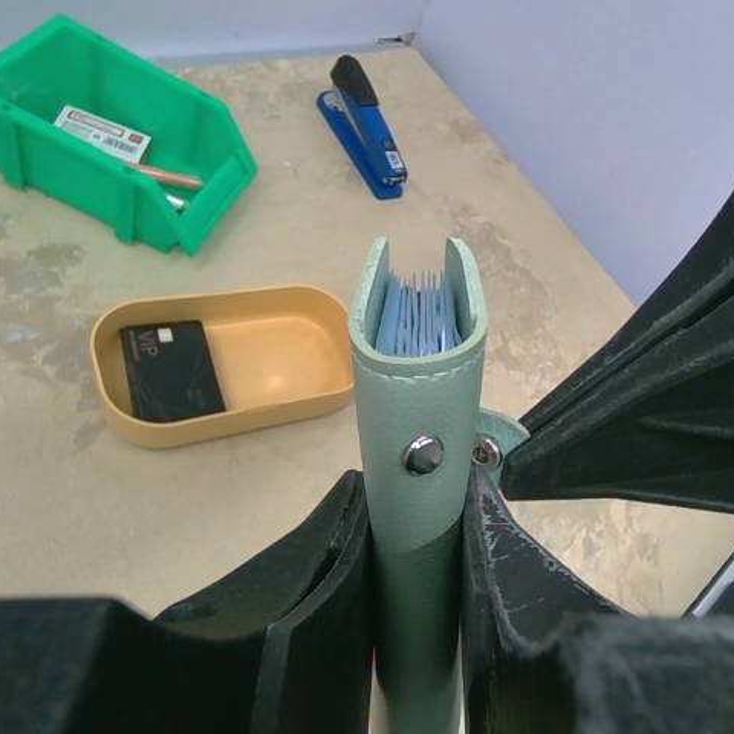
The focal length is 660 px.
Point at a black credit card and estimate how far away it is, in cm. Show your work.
Position in the image: (173, 386)
Opposite edges: (127, 378), (211, 365)
Apparent span = sqrt((211 - 127)^2 + (378 - 365)^2) = 85 px
Physical span ≈ 5.6 cm
Depth = focal length * physical span / apparent span = 660 * 5.6 / 85 = 43.5 cm
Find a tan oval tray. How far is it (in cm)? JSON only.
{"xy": [272, 328], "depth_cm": 53.6}
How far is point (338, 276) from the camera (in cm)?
60.1
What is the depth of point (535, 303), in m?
0.696
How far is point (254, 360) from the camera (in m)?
0.513
